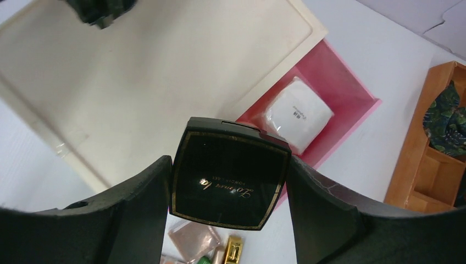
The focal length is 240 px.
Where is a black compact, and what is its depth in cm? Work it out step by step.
Location: (232, 162)
Edges: (174, 162), (282, 188)
Size in the image = √((282 − 174)² + (188 − 162)²) = 111 px
Real size ≈ 6.2 cm
Distance from the camera = focal length × real size / size in the image = 240 × 6.2 / 111 = 13.4 cm
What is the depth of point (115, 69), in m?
0.183
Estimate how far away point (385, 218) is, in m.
0.049
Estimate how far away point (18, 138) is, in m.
0.387
